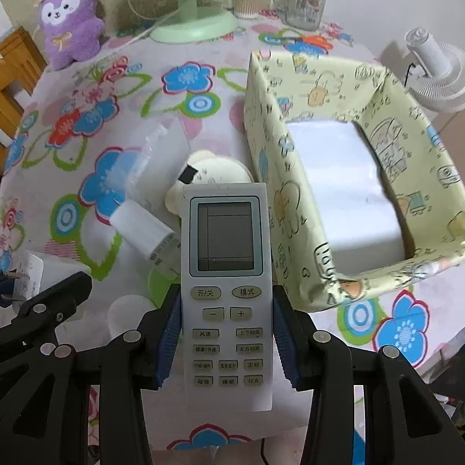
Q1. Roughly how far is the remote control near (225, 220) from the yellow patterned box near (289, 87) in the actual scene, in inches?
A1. Looks like 6 inches.

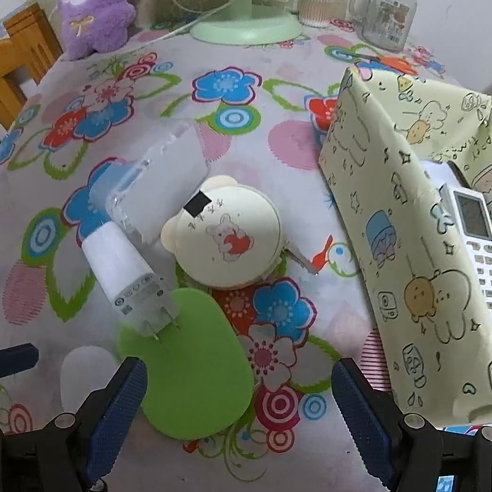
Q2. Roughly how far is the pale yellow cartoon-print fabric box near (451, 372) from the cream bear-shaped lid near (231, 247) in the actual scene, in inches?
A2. Looks like 6 inches.

